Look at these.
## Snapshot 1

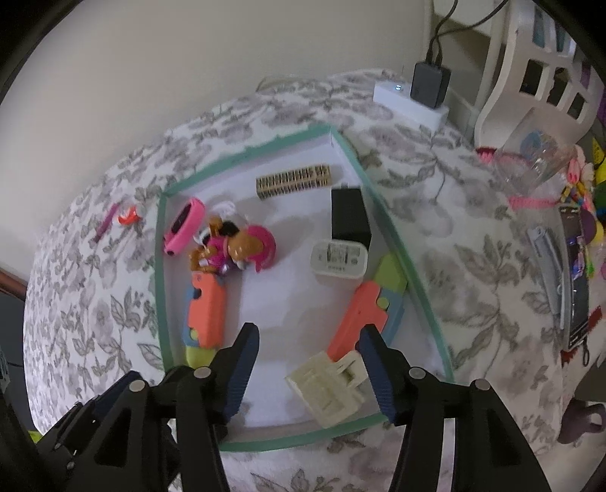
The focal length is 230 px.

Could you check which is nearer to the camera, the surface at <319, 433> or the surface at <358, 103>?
the surface at <319, 433>
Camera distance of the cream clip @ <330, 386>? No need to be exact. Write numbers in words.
fifteen centimetres
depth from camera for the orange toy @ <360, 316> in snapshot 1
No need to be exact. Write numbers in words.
seventeen centimetres
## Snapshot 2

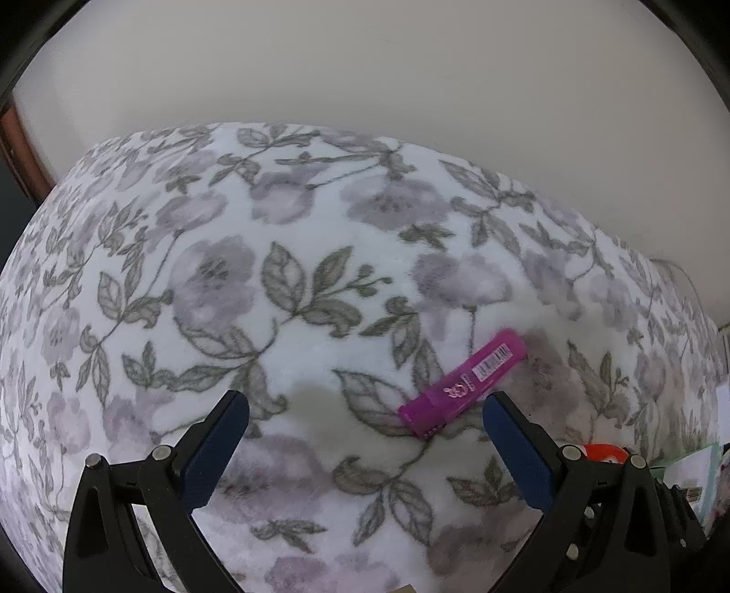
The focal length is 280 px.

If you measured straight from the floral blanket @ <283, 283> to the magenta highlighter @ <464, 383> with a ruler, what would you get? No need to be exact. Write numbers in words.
eleven centimetres
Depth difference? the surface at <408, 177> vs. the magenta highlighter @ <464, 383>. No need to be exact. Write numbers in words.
seven centimetres
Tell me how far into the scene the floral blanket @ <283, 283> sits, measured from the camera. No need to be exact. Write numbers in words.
sixteen centimetres
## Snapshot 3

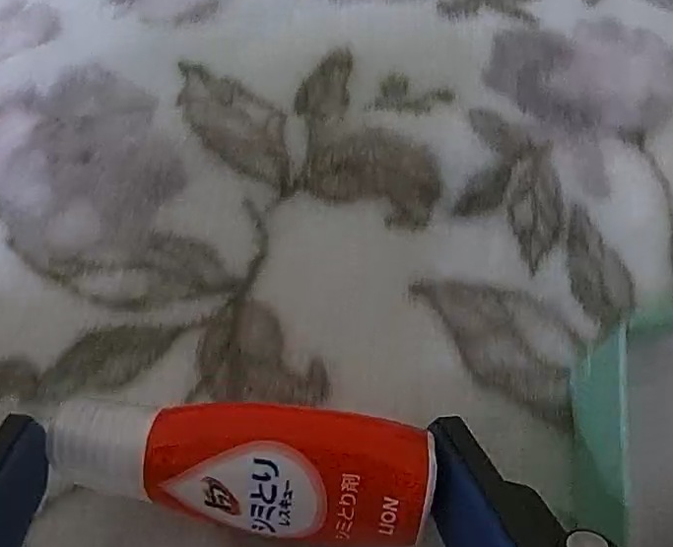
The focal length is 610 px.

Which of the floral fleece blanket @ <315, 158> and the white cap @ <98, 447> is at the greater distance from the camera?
the floral fleece blanket
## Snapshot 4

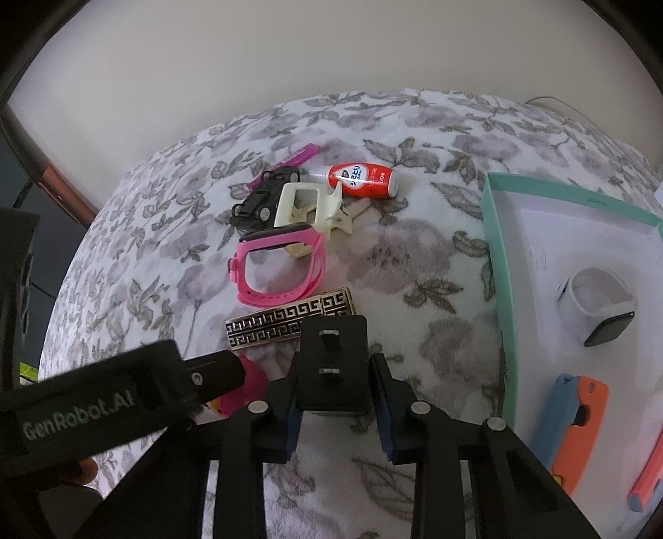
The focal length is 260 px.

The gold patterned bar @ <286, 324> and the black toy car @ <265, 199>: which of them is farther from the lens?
the black toy car
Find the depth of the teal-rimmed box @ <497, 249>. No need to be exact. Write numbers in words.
twelve centimetres
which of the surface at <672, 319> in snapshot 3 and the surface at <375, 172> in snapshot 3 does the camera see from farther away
the surface at <375, 172> in snapshot 3
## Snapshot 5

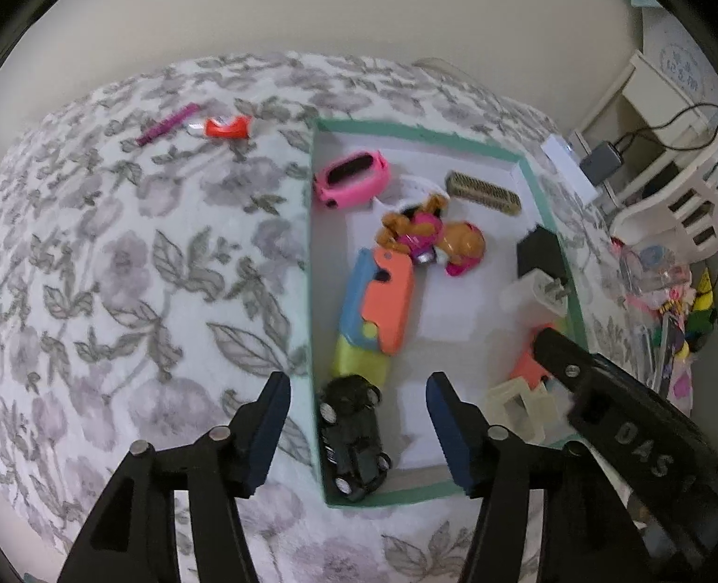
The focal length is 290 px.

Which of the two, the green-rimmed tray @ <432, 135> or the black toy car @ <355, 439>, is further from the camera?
the green-rimmed tray
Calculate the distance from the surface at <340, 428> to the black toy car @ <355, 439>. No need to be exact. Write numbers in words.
one centimetre
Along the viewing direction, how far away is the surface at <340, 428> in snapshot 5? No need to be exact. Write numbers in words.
fourteen centimetres
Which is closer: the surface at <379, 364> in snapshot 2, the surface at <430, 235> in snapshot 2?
the surface at <379, 364> in snapshot 2
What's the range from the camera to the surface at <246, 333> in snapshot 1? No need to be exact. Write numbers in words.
eleven centimetres
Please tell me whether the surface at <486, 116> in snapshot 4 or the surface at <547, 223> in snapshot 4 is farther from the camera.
the surface at <486, 116> in snapshot 4
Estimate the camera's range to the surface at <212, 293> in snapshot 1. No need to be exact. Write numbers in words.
nineteen centimetres
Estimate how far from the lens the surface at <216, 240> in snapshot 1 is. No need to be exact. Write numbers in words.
nineteen centimetres
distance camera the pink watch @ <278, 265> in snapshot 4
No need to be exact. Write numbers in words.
eighteen centimetres
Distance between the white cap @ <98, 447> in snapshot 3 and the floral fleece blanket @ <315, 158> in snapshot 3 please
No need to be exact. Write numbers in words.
nine centimetres
